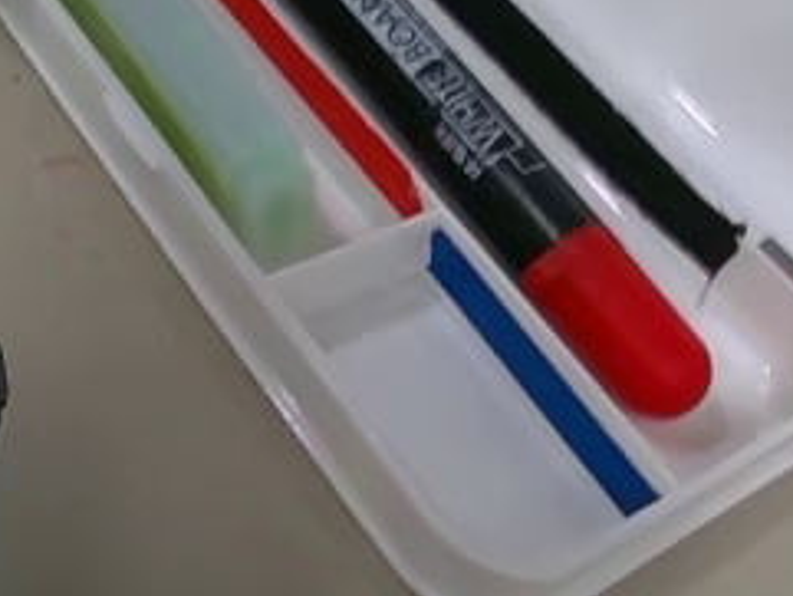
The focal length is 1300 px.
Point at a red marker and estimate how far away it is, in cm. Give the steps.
Pixel: (564, 255)
Opposite edges: (444, 197), (520, 133)
Size in the image = √((520 - 444)² + (197 - 133)²) = 99 px
Physical size ≈ 1.9 cm
Distance = focal length × physical size / size in the image = 1300 × 1.9 / 99 = 24.9 cm
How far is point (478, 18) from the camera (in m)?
0.27
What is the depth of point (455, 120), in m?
0.25
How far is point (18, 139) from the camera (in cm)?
24.4
